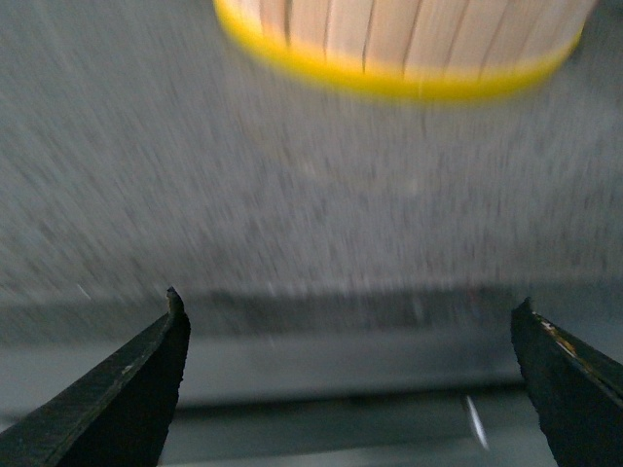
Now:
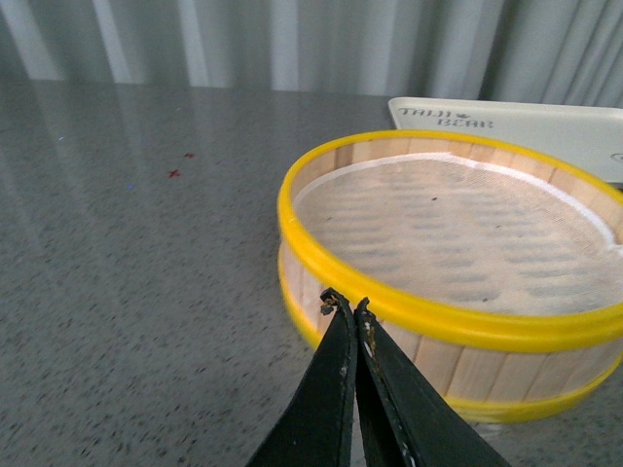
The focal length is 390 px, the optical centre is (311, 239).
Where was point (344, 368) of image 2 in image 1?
on the gripper
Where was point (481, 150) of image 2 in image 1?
out of view
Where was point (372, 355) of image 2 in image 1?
on the gripper
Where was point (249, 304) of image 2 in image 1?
[175, 22]
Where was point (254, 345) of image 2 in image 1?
[187, 57]
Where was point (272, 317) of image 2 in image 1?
[204, 33]
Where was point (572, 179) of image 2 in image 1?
out of view
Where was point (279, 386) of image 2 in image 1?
[221, 88]
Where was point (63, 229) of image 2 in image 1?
out of view
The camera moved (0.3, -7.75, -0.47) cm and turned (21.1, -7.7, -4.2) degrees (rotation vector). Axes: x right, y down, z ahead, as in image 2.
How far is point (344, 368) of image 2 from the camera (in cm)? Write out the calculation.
Same point in image 1: it moves with the camera, so can't triangulate
Depth ≈ 7.5 cm
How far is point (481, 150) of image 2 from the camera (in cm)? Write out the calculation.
Same point in image 1: out of view, so can't triangulate
Depth ≈ 32.1 cm
